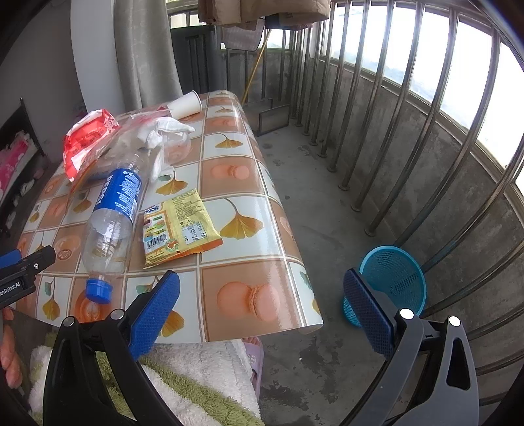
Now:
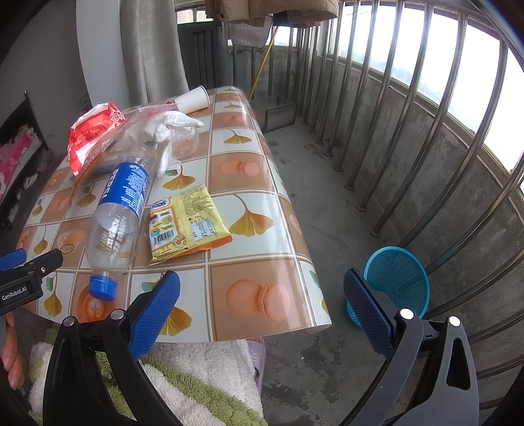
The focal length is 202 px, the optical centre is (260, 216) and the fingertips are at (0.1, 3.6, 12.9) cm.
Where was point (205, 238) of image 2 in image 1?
[196, 242]
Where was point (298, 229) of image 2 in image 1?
[289, 231]
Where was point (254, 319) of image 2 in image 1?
[244, 319]
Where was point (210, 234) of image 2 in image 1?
[201, 238]
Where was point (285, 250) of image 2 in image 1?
[275, 252]
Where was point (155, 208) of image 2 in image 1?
[148, 213]
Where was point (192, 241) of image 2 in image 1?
[184, 245]
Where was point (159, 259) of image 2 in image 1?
[152, 263]
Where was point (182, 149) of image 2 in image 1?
[174, 154]
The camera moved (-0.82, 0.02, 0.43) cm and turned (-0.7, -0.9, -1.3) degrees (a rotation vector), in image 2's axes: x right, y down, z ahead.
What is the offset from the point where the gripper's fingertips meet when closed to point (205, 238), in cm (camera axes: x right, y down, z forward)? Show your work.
Match in image 1: (196, 242)
Lens distortion: small
Without the rotation = (196, 242) rotated by (0.7, 0.9, 1.3) degrees = (199, 238)
Disparity in x = 199 - 205 = -6 px, too small to triangulate
Depth: about 20.5 cm
Right of the camera: about -5.8 cm
Down from the camera: about 2.4 cm
Offset = (right, down, depth) - fingertips = (-5.8, 2.4, 20.5) - (0.1, 3.6, 12.9) = (-5.9, -1.2, 7.6) cm
Between the fingers? no
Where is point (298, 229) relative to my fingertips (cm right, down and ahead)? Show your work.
Match in image 1: (289, 231)
Lens distortion: small
Without the rotation = (289, 231) rotated by (0.7, 0.9, 1.3) degrees = (292, 229)
Disparity in x = 292 - 298 = -6 px, too small to triangulate
Depth: about 26.2 cm
Right of the camera = (x - centre x) * depth / focal length = (298 - 260) * 26.2 / 202 = 4.9 cm
Down from the camera = (y - centre y) * depth / focal length = (229 - 216) * 26.2 / 202 = 1.7 cm
Offset = (right, down, depth) - fingertips = (4.9, 1.7, 26.2) - (0.1, 3.6, 12.9) = (4.8, -1.9, 13.3) cm
Between the fingers? no
